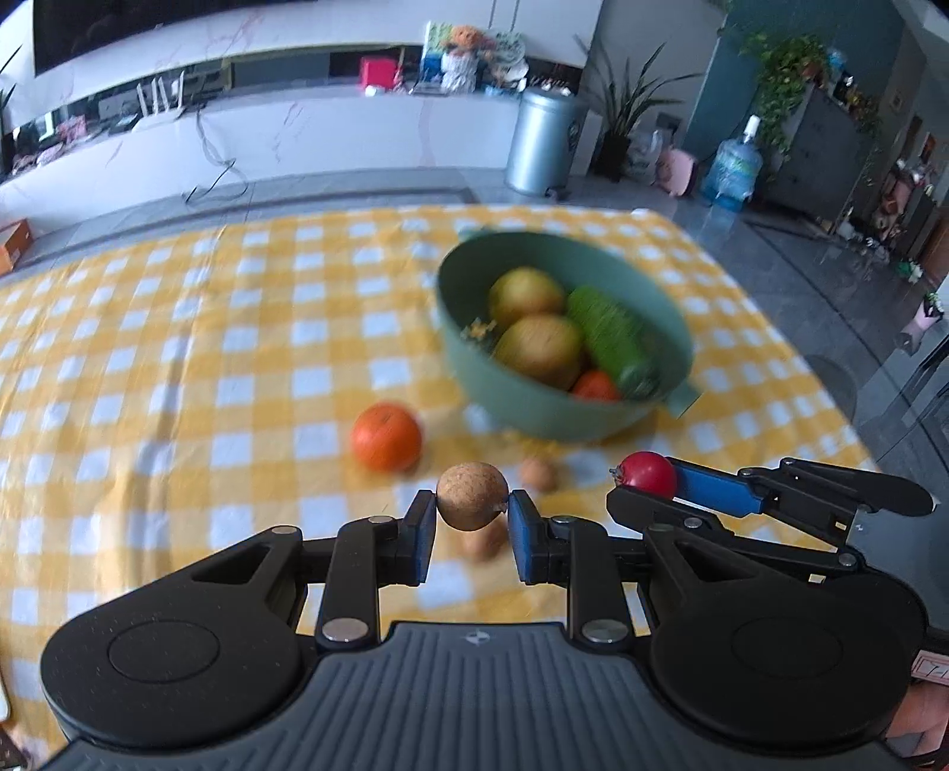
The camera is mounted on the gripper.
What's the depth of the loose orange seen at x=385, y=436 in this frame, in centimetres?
26.6cm.
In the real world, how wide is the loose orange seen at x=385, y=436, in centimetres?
4.7cm.
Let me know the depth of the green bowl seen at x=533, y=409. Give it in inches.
10.4in.
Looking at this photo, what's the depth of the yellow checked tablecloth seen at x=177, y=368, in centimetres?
31.1cm.
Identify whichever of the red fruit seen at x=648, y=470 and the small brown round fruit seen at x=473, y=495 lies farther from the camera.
The red fruit.
